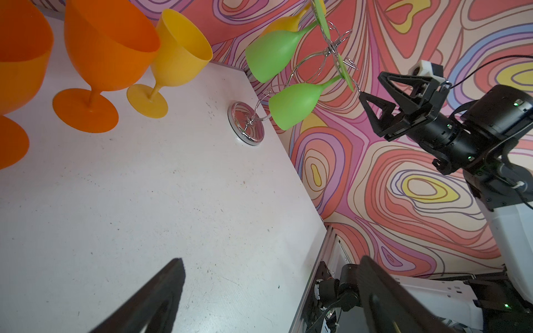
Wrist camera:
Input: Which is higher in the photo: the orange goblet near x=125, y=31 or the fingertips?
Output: The orange goblet near x=125, y=31.
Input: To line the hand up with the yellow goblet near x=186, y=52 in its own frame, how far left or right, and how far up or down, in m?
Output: 0.119 m left and 0.102 m up.
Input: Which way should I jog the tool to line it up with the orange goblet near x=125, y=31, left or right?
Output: Left.
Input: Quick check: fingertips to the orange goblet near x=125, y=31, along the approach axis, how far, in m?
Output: 0.234 m.
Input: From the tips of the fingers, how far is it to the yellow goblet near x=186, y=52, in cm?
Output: 30.2 cm.
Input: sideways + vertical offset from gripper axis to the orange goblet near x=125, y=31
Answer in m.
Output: 0.186 m left and 0.123 m up.
